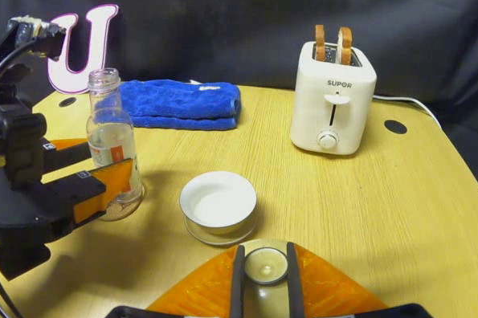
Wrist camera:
If a sonar at the camera pinged, whose echo would come back last, the bottle at pixel x=109, y=124 or the white toaster?
The white toaster.
In the camera view, does sliding the white toaster away from the bottle at pixel x=109, y=124 mean moving it right or left?
Right.
If I tell a helper to swap the white toaster with the bottle at pixel x=109, y=124, in which direction would they carry the white toaster across the image, left or right?
Left.
Making a collage where they overlap and the real depth order is kept, which of the bottle at pixel x=109, y=124 or the white toaster goes behind?
The white toaster.
